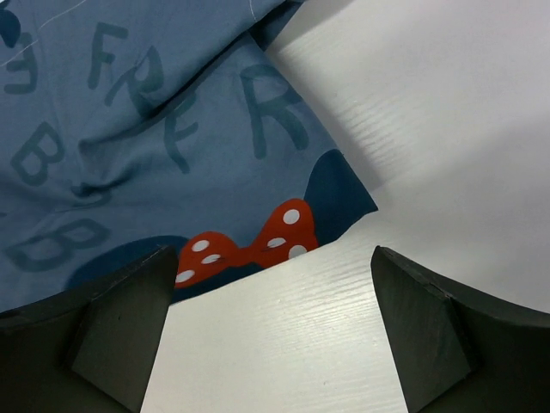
Q1. How much approach distance remains between the fingertips and the cloth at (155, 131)?
A1. Still 133 mm.

Q2. how far left-right is the cloth relative to the hand
A2. 91 mm left, more or less.

